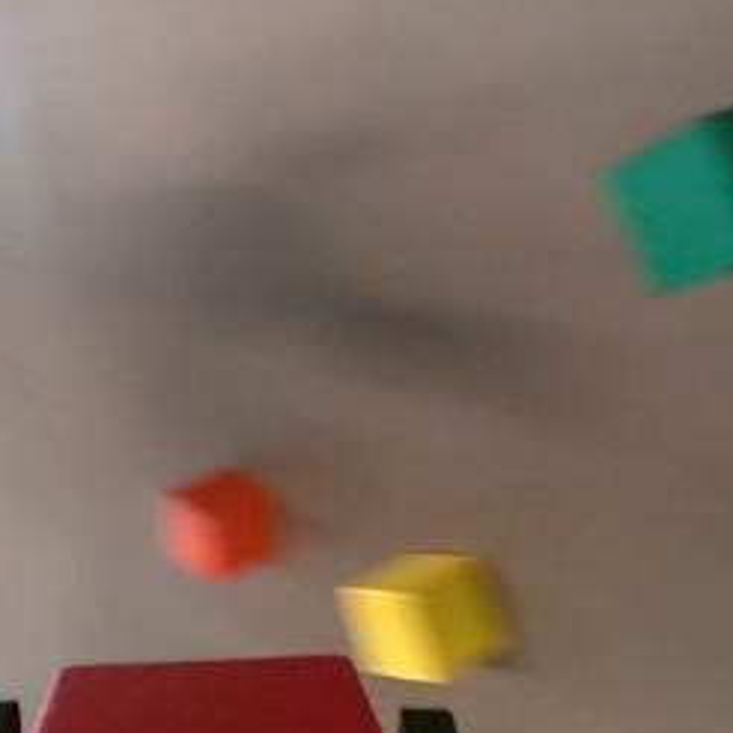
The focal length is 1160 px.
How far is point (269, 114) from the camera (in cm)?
61.4
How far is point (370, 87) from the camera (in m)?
0.547
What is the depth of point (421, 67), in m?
0.518
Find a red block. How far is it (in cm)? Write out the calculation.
Location: (216, 522)
Edge pixels: (162, 524), (275, 524)
Size in the image = 275 − 162 = 113 px
Physical size ≈ 7.3 cm
Distance = focal length × physical size / size in the image = 1160 × 7.3 / 113 = 74.9 cm
